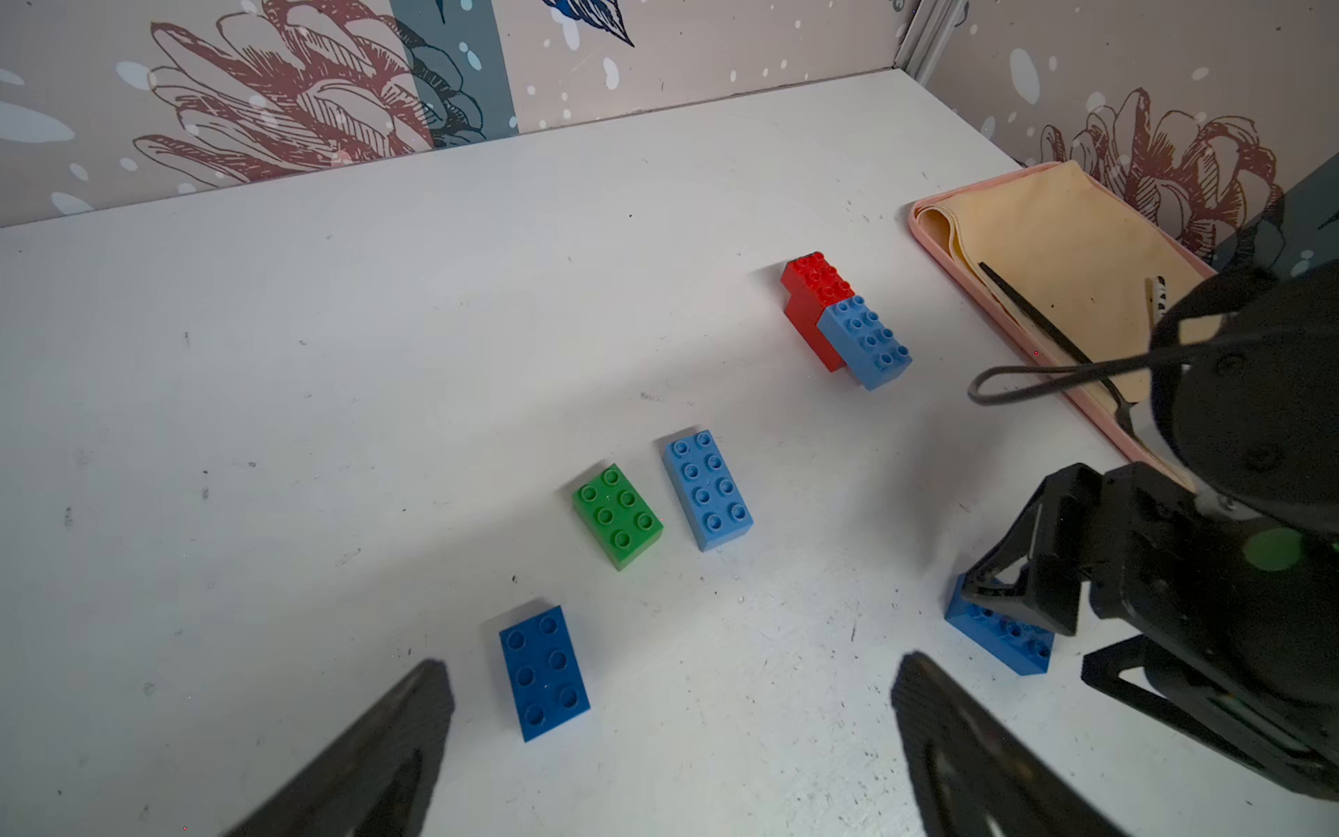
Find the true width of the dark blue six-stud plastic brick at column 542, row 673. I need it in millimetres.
32 millimetres.
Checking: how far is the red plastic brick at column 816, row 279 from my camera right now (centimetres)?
35.5 centimetres.
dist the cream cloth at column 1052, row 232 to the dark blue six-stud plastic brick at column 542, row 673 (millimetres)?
595 millimetres.
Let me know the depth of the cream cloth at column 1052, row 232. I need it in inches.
18.9 inches.
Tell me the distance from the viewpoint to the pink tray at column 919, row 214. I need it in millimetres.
454 millimetres.
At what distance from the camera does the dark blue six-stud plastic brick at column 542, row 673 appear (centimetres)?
22.8 centimetres.
